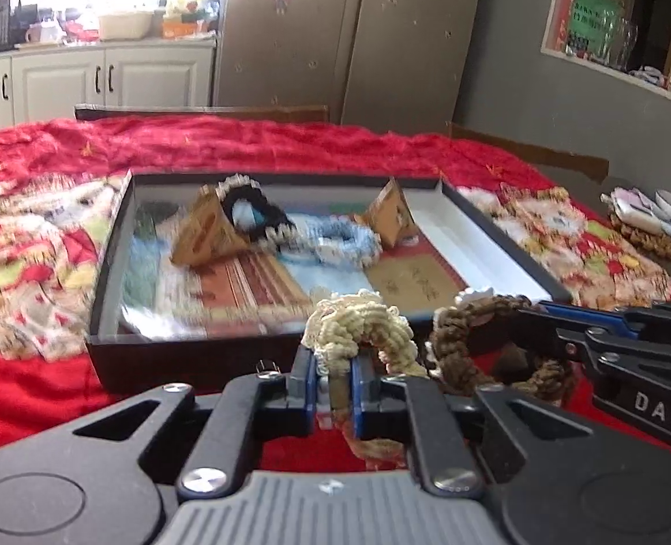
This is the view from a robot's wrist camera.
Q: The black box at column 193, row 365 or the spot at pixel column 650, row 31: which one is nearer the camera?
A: The black box at column 193, row 365.
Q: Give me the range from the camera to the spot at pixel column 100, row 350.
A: Around 18.7 cm.
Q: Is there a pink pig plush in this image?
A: No.
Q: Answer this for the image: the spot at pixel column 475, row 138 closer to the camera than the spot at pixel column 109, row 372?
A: No.
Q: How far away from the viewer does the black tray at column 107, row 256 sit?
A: Around 25.1 cm.
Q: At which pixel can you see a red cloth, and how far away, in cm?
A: column 20, row 394, 18.5 cm
